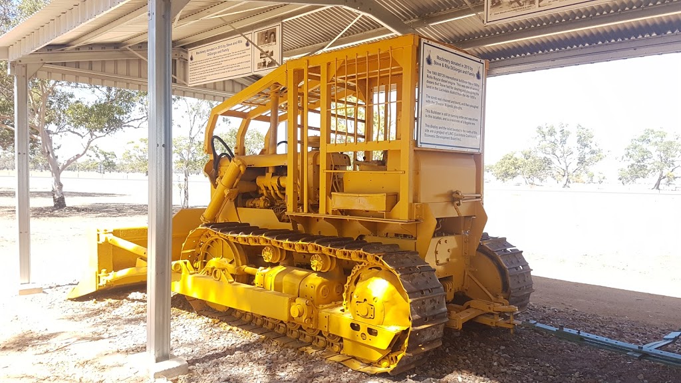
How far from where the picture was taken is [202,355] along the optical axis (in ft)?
17.4

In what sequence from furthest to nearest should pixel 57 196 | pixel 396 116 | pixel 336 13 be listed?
pixel 57 196 → pixel 336 13 → pixel 396 116

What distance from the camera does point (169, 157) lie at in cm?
460

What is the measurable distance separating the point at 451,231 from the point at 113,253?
527cm

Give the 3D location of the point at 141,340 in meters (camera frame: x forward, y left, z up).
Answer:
(5.79, 2.41, -1.80)

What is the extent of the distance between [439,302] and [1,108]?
873 inches

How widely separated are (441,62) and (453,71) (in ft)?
0.75

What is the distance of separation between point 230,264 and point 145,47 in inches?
242

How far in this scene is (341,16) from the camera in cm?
910

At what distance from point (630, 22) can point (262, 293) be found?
6.52m

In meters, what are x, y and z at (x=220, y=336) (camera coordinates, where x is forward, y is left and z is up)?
(5.96, 1.50, -1.81)

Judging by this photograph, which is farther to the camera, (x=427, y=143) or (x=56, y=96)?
(x=56, y=96)

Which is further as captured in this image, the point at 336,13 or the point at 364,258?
the point at 336,13

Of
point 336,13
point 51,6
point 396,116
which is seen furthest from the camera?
point 336,13

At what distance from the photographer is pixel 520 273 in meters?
6.05

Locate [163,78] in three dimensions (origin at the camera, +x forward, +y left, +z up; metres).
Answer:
(4.63, 1.71, 1.09)

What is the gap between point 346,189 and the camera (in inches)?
225

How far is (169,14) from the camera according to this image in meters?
4.69

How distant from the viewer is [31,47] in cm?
789

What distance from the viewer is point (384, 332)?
4633 millimetres

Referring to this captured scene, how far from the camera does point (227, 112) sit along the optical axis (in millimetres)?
7742

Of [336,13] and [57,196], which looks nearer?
[336,13]

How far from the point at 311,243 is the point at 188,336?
2.06 m
